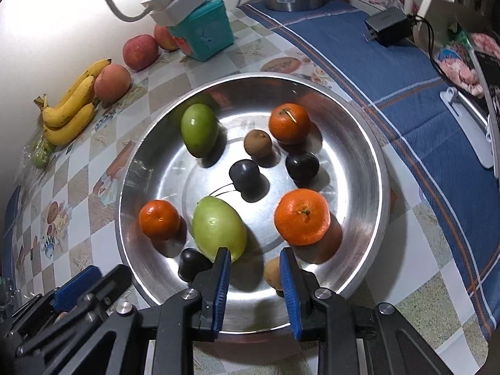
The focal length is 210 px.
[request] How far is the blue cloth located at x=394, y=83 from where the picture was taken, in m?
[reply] I'd say 0.188 meters.
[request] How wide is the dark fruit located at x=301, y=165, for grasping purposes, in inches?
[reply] My estimate is 1.0 inches.
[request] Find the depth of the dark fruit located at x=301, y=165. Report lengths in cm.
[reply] The depth is 16.1 centimeters.
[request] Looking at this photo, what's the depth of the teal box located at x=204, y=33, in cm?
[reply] Its depth is about 23.1 centimeters.
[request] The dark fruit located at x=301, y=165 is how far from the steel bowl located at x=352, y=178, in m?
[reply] I'd say 0.043 meters.
